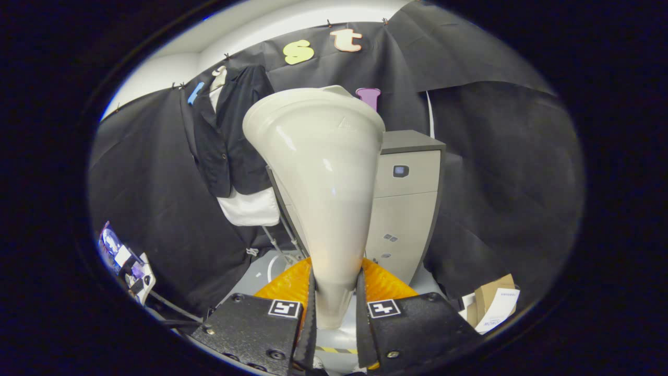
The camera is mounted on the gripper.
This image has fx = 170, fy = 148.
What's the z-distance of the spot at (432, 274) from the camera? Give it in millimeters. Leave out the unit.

410

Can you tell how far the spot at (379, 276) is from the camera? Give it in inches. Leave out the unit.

4.0

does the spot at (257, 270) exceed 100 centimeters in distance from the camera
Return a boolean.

False

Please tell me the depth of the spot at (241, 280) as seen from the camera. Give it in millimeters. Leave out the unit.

496

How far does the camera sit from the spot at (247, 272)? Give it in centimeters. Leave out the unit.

53.6

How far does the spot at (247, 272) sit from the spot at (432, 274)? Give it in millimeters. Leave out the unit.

661

